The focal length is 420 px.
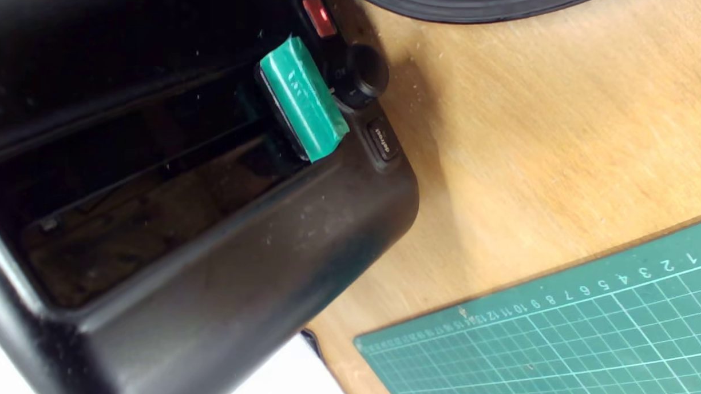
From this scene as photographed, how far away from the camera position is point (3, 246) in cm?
13.1

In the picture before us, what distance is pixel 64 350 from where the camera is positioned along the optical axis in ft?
0.444

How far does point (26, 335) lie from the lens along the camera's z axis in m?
0.132

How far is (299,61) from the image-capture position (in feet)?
0.640

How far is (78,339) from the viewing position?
0.137 m

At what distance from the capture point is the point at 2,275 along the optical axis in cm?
13.0
